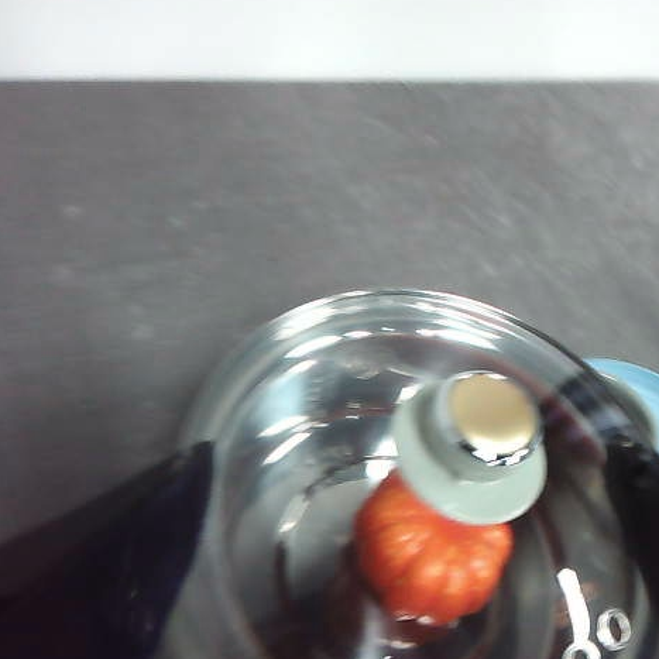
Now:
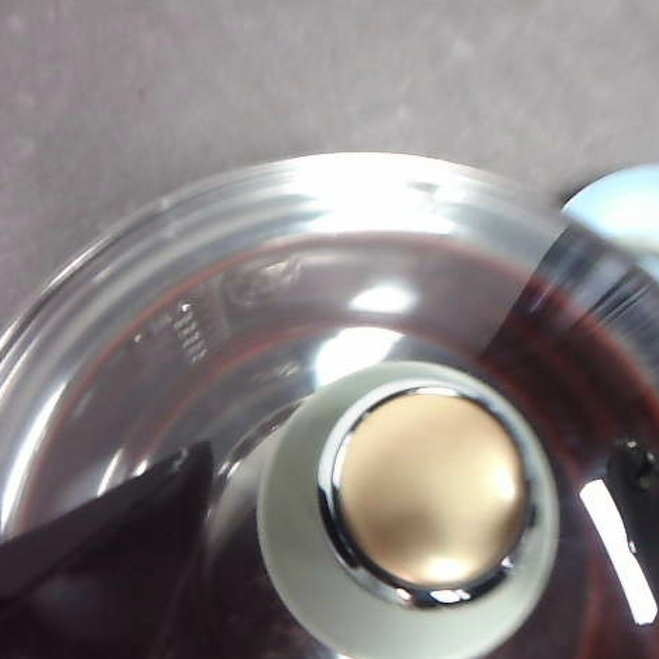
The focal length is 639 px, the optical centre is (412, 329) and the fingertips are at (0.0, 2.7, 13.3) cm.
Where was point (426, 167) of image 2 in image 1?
[482, 307]
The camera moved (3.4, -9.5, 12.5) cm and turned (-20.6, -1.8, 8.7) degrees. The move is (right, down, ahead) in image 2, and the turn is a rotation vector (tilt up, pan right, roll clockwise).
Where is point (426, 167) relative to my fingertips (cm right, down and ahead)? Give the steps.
In image 1: (482, 307)
Lens distortion: small
Without the rotation = (482, 307) rotated by (20.6, 1.8, -8.7) degrees = (486, 50)
Shift in y = 50 − 167 = -117 px
Pixels from centre = 50 − 329 = -279 px
Depth = (focal length × move down − pixels from centre × move ahead) / shift = (639 × (-9.5) − (-279) × 12.5) / (-117) = (-6070.5 − (-3487.5)) / (-117) = -2583 / (-117) = 22.1 cm
Right of the camera = (x − centre x) × depth / focal length = (426 − 412) × 22.1 / 639 = 0.5 cm
Down from the camera = (y − centre y) × depth / focal length = (167 − 329) × 22.1 / 639 = -5.6 cm
From the fingertips = (right, down, depth) − fingertips = (0.5, -5.6, 22.1) − (0.0, 2.7, 13.3) = (0.5, -8.3, 8.8) cm
Between the fingers? no
